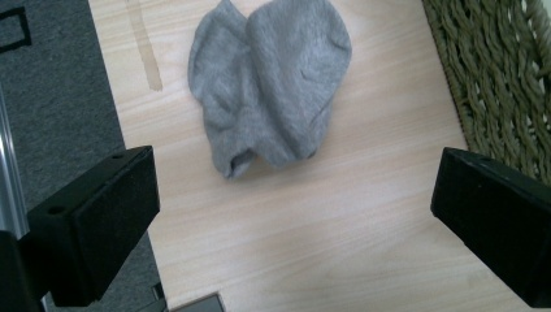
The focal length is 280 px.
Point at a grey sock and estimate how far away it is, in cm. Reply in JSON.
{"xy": [270, 60], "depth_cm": 15.0}
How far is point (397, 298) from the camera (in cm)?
19.6
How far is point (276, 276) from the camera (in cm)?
19.6
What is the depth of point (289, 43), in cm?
17.2
